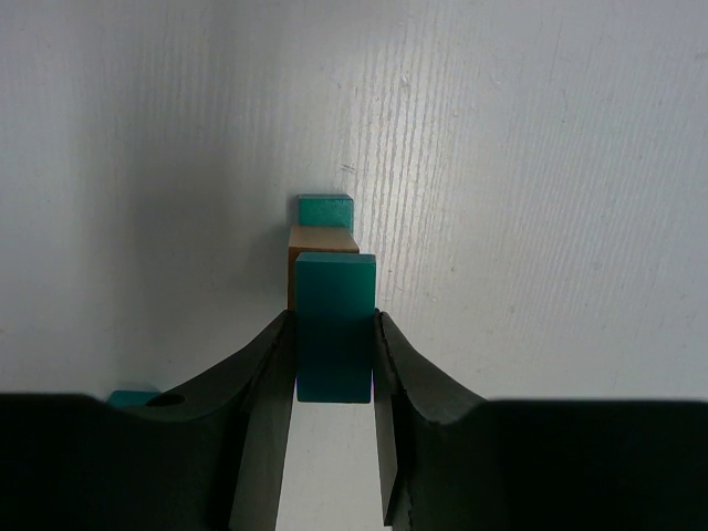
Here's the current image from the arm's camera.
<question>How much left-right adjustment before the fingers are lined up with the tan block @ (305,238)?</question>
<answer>1.3 cm to the left</answer>
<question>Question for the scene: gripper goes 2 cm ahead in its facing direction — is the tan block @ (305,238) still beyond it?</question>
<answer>yes</answer>
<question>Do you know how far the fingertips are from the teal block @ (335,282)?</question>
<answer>around 2.0 cm</answer>
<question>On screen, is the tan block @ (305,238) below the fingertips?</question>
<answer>no</answer>
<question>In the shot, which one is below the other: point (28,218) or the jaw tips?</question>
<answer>the jaw tips</answer>
